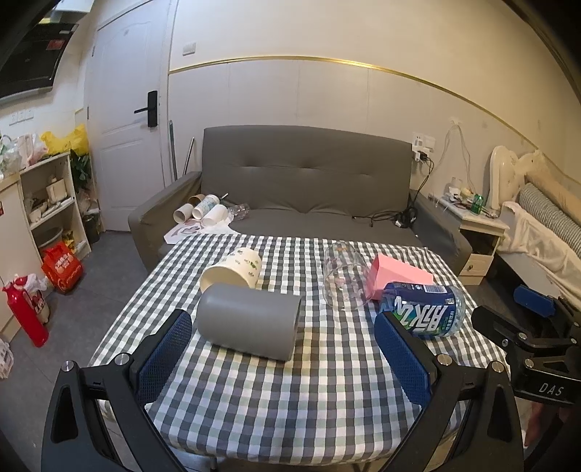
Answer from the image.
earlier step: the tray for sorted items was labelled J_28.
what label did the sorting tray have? the sorting tray was labelled J_28.
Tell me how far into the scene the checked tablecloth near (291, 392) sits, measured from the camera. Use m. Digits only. 0.189
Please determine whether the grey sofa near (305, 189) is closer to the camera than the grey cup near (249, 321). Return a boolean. false
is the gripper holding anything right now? no, its fingers are open and there's nothing between them.
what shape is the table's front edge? curved with rounded corners
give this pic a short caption tabletop items in a living room
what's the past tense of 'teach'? the past tense of 'teach' is 'taught'.
